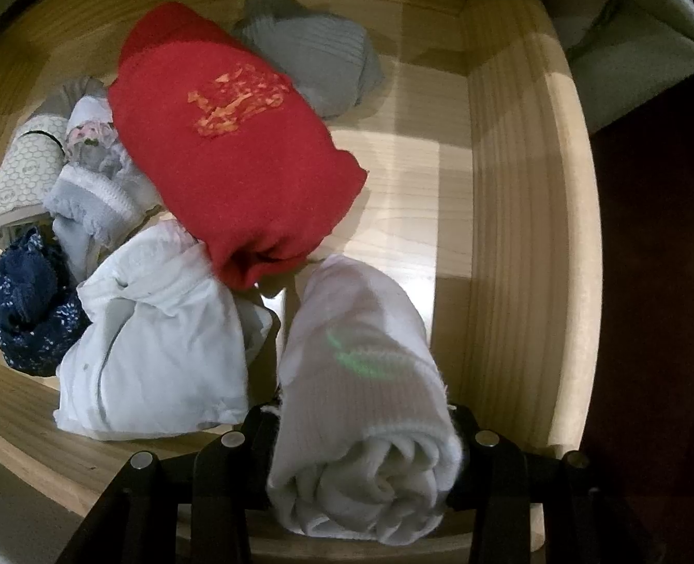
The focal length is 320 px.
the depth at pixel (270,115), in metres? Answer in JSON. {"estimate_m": 0.081}
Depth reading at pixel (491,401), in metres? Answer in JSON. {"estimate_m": 0.111}
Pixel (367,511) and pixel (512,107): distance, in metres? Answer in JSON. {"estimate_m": 0.155}
